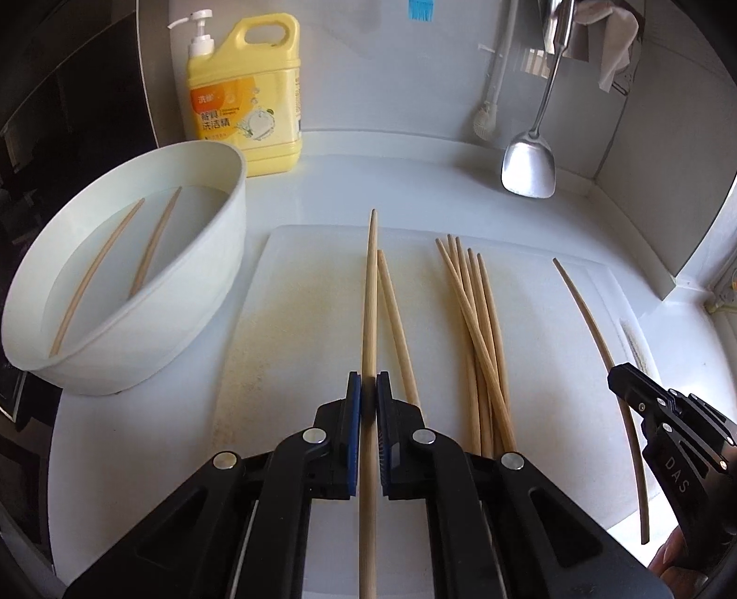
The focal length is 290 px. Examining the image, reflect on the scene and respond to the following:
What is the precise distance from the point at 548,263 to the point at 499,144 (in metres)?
0.24

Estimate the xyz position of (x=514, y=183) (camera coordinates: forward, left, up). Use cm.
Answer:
(34.3, -20.4, 16.4)

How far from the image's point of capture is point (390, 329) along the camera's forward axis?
0.617ft

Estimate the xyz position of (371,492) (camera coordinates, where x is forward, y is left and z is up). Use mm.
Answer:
(98, -1, -78)

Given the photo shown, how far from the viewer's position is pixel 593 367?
0.18m

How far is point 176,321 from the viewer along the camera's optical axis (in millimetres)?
145

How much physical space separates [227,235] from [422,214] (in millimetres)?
202

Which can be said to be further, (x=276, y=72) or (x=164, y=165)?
(x=164, y=165)

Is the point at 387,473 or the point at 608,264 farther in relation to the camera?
the point at 608,264

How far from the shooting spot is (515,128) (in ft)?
1.14

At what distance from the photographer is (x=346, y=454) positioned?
0.237 feet

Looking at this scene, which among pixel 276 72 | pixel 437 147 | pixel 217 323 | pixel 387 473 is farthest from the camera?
pixel 437 147

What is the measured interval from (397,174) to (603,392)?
1.115 ft

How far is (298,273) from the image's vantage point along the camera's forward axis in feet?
0.71

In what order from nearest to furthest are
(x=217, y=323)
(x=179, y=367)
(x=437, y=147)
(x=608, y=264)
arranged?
(x=179, y=367), (x=217, y=323), (x=608, y=264), (x=437, y=147)

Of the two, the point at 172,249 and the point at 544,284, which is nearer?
the point at 172,249

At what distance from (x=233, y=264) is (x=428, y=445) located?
18.4 cm

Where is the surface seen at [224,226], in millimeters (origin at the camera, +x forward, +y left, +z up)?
(158, 89, 46)

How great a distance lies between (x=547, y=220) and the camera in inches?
12.83

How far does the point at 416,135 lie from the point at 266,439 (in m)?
0.41

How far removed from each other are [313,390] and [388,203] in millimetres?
220

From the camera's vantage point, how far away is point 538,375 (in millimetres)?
171

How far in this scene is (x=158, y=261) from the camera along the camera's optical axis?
7.85 inches
